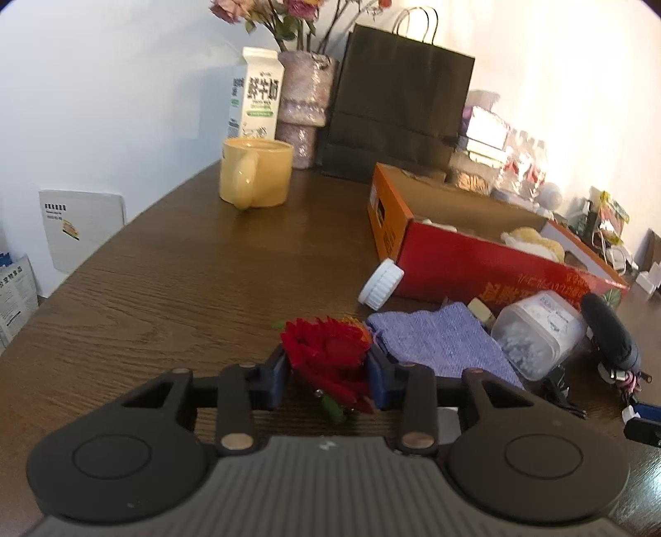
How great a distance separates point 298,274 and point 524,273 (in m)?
0.208

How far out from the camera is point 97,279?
0.206 metres

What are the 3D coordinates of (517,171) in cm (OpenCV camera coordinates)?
(47.1, -26.2, 63.9)

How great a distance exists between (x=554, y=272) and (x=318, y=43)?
1.828 ft

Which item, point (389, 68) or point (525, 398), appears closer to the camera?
point (525, 398)

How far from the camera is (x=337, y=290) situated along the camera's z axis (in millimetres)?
262

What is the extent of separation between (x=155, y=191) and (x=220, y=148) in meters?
0.232

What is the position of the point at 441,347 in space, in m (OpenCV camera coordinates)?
(0.078, 0.050, 0.202)

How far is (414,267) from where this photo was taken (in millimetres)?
246

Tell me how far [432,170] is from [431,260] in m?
0.422

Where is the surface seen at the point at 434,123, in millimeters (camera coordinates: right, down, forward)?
(210, -305, 537)

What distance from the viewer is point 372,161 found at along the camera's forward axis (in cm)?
58.5

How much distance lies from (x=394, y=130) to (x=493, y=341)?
1.579 feet

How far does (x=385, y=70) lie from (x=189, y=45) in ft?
1.550

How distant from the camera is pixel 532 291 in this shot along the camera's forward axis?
0.830ft

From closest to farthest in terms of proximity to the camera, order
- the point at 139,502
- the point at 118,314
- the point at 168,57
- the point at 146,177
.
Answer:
the point at 139,502
the point at 118,314
the point at 168,57
the point at 146,177

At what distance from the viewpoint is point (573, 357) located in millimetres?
231

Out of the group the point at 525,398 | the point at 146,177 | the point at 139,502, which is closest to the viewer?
the point at 139,502

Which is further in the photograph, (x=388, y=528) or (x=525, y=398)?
(x=525, y=398)

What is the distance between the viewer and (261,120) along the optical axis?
1.637 ft

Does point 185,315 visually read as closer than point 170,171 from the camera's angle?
Yes

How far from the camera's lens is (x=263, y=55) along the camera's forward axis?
0.448 metres

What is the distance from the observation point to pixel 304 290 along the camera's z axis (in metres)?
0.253
